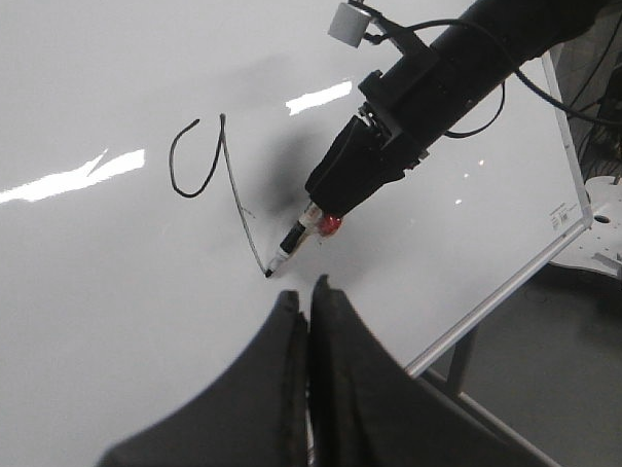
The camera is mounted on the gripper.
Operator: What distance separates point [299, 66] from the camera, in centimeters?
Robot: 45.8 centimeters, roughly.
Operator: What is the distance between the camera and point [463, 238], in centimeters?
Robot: Maybe 58.3 centimeters.
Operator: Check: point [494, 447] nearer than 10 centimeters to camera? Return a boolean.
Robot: True
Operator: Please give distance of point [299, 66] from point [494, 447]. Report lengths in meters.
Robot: I get 0.434 meters.
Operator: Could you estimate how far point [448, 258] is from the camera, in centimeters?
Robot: Its depth is about 56.8 centimeters.
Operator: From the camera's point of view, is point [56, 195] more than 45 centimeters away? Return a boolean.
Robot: False
